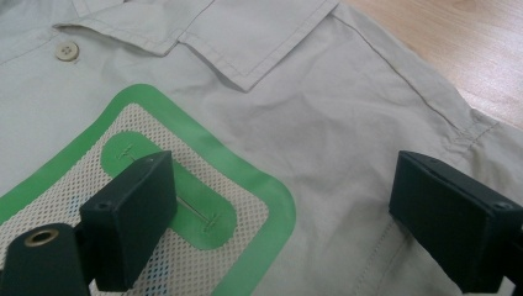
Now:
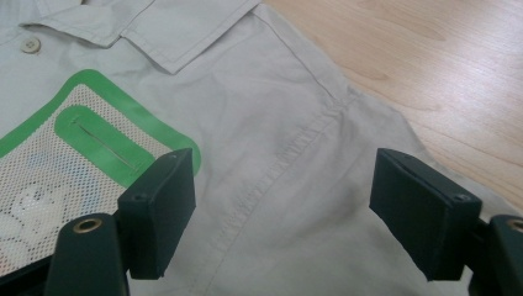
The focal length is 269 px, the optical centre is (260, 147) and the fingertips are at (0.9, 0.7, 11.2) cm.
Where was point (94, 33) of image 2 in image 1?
[146, 38]
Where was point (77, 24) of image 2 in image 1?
[124, 25]
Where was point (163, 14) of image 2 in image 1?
[229, 14]
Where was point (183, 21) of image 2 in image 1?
[253, 24]
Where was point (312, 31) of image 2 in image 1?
[404, 38]
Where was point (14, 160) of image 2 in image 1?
[50, 204]
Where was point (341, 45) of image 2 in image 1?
[445, 56]
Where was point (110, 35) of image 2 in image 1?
[165, 40]
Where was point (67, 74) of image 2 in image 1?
[113, 89]
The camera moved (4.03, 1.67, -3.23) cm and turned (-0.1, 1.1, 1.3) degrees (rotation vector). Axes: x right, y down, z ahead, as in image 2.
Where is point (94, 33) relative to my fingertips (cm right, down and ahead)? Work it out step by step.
Same point in image 1: (146, 38)
Lens distortion: small
Corrected for the turn = (146, 38) rotated by (0.1, -1.1, -1.3) degrees = (137, 39)
Disparity in x = 137 - 94 = 43 px
Pixels from centre = 137 - 260 = -123 px
Depth = (focal length * move right - pixels from centre * move ahead) / disparity = (269 * 4.03 - (-123) * (-3.23)) / 43 = (1084.07 - 397.29) / 43 = 686.78 / 43 = 16.0 cm
Right of the camera = (x - centre x) * depth / focal length = (94 - 260) * 16.0 / 269 = -9.9 cm
Down from the camera = (y - centre y) * depth / focal length = (33 - 147) * 16.0 / 269 = -6.8 cm
Offset = (right, down, depth) - fingertips = (-9.9, -6.8, 16.0) - (0.9, 0.7, 11.2) = (-10.8, -7.5, 4.8) cm
Between the fingers? no
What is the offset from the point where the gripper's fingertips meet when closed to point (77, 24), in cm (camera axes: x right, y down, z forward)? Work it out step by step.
Same point in image 1: (124, 25)
Lens distortion: small
Corrected for the turn = (124, 25) rotated by (0.1, -1.1, -1.3) degrees = (115, 26)
Disparity in x = 115 - 77 = 38 px
Pixels from centre = 115 - 260 = -145 px
Depth = (focal length * move right - pixels from centre * move ahead) / disparity = (269 * 4.03 - (-145) * (-3.23)) / 38 = (1084.07 - 468.35) / 38 = 615.72 / 38 = 16.2 cm
Right of the camera ~ -11.2 cm
Down from the camera ~ -7.5 cm
Offset = (right, down, depth) - fingertips = (-11.2, -7.5, 16.2) - (0.9, 0.7, 11.2) = (-12.1, -8.2, 5.0) cm
Between the fingers? no
